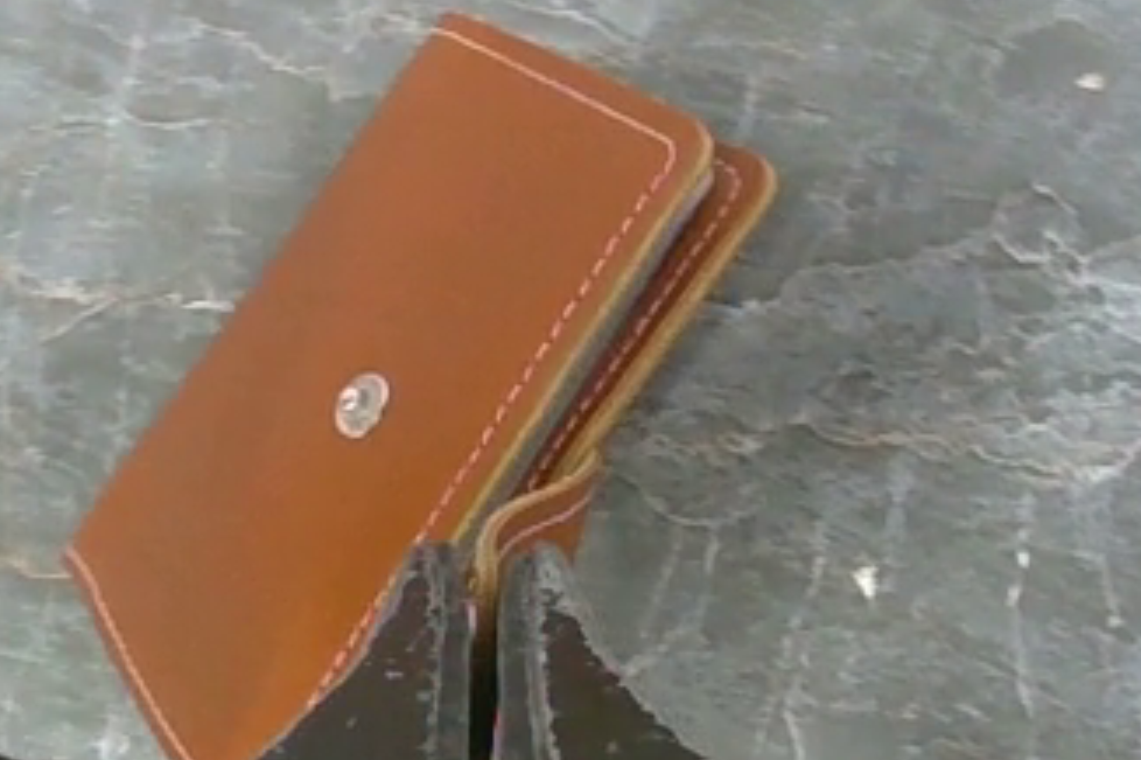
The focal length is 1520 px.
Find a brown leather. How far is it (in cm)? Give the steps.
Location: (530, 215)
Edge pixels: (166, 748), (639, 93)
Apparent span = √((639 − 166)² + (748 − 93)²) = 808 px
Physical span ≈ 10.2 cm
Depth = focal length × physical span / apparent span = 1520 × 10.2 / 808 = 19.2 cm
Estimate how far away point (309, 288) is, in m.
0.21
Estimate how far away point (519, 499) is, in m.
0.18
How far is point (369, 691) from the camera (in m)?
0.10
